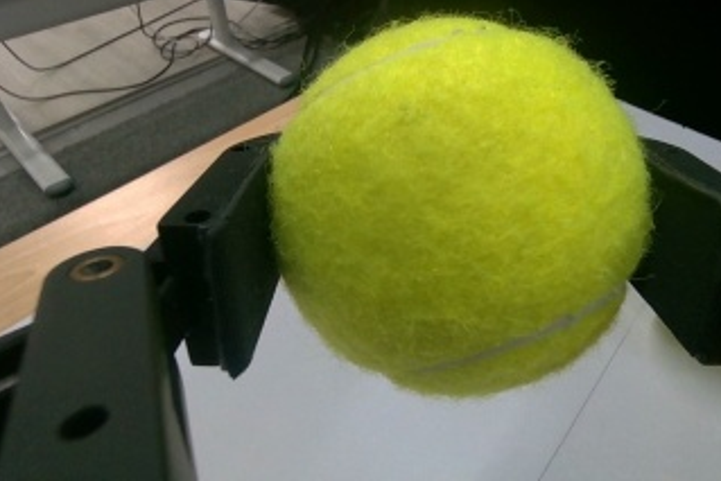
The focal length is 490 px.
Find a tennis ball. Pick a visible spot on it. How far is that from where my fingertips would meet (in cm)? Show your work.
Where the fingertips would meet: pixel (439, 188), depth ≈ 10.8 cm
Tennis ball: pixel (459, 177), depth ≈ 5.6 cm
Ahead = object depth − fingertip depth = 5.6 − 10.8 = -5.2 cm
Right of the fingertips ≈ 0.0 cm
Down from the fingertips ≈ 0.1 cm
Total distance = √(ahead² + right² + down²) = √((-5.2)² + 0.0² + 0.1²) = 5.2 cm
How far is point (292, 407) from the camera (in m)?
0.278
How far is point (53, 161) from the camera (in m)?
1.346
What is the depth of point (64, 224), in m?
0.396
